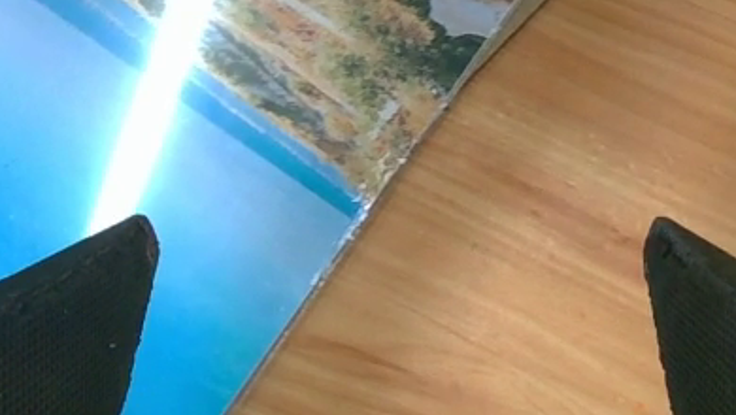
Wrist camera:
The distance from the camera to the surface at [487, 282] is 13 inches.
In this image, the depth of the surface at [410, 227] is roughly 13 inches.
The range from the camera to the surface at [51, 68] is 13 inches.
